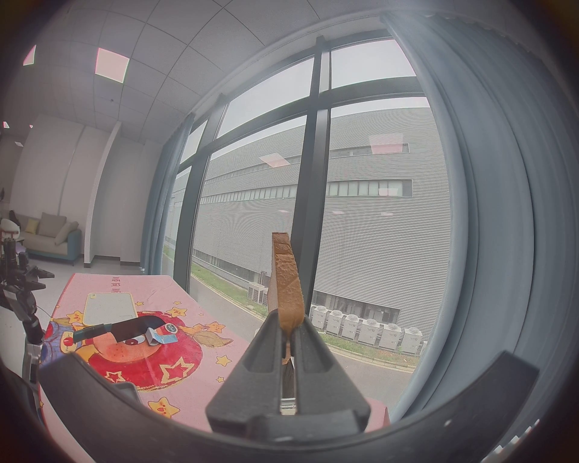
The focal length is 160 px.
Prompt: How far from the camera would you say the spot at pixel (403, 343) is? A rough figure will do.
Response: approximately 18 inches

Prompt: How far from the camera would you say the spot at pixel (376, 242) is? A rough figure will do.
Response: approximately 23 inches

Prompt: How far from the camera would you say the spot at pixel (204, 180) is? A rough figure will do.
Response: approximately 63 inches

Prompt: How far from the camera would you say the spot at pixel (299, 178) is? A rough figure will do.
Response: approximately 28 inches

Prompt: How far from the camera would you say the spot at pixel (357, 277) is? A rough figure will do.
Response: approximately 24 inches

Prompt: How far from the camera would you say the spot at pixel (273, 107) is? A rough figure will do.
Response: approximately 43 inches

